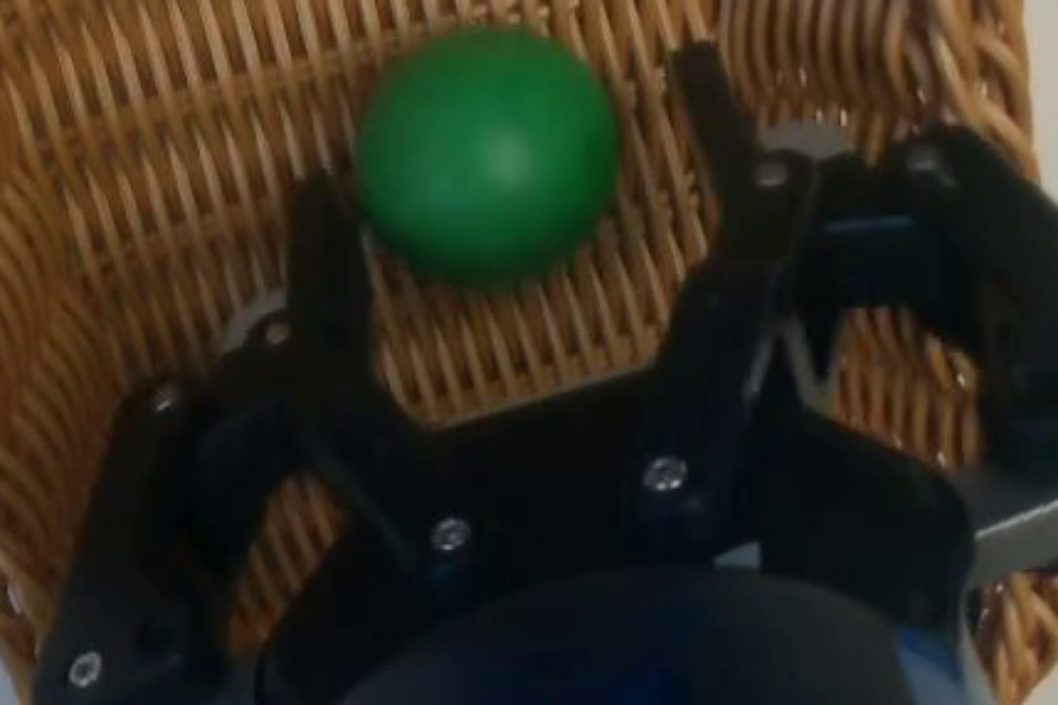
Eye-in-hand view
The ball is at a depth of 24.0 centimeters.
The width across the ball works out to 4.4 centimeters.
